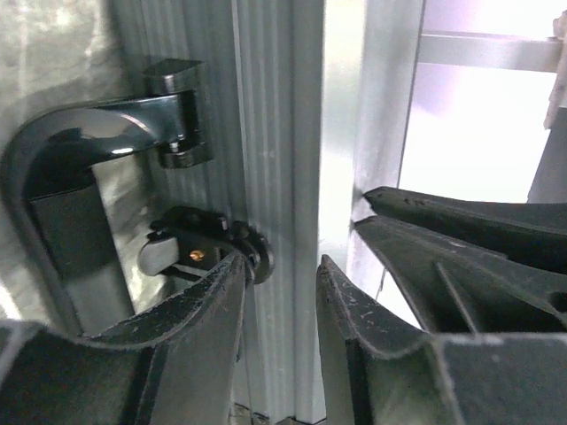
Estimate how far from the lens point (x=226, y=56) is. Answer in cm. Tell me briefly.
Depth: 13.1 centimeters.

For this image, is the camera closer to point (x=563, y=268) or not, when compared with point (x=266, y=59)? (Y/N)
N

distance from camera to point (x=183, y=92)? Answer in cm. Tell me briefly.
Roughly 13.3 centimeters.

Which is farther away in this picture, point (x=53, y=277) or point (x=518, y=192)? Answer in a sentence.
Point (x=518, y=192) is further away.

Please tell me the depth of point (x=532, y=273) as seen from the camera. Answer in cm. Tell me briefly.
Approximately 14.1 centimeters.

I need the actual distance from point (x=53, y=277) to point (x=266, y=59), not the on-screen one. Answer in cm. Answer in a sentence.
It comes to 10.4 centimeters.

Tell me the distance between point (x=532, y=273) and point (x=226, y=56). Answer in cm. Answer in a sentence.
My estimate is 13.8 centimeters.

